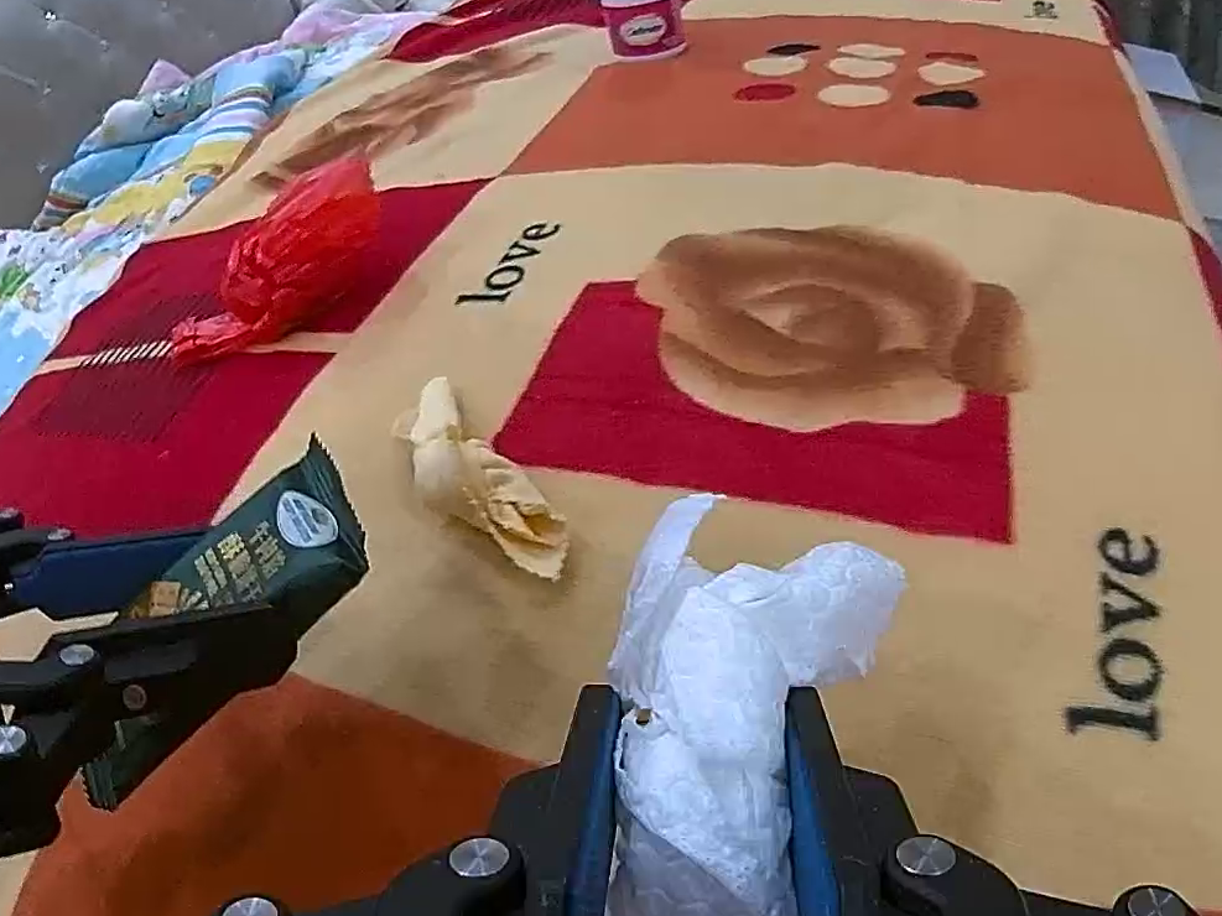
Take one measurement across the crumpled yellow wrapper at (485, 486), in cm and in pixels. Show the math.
Physical size ≈ 2.4 cm
Opposite edges: (448, 519), (513, 464)
Size in the image = sqrt((513 - 448)^2 + (519 - 464)^2) = 85 px
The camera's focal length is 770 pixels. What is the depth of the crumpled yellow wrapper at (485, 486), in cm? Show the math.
Distance = focal length * physical size / size in the image = 770 * 2.4 / 85 = 21.7 cm
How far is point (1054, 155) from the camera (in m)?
0.296
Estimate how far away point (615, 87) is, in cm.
40.6
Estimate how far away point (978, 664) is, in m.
0.164
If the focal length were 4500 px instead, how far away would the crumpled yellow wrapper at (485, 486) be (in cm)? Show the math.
Distance = focal length * physical size / size in the image = 4500 * 2.4 / 85 = 127.1 cm
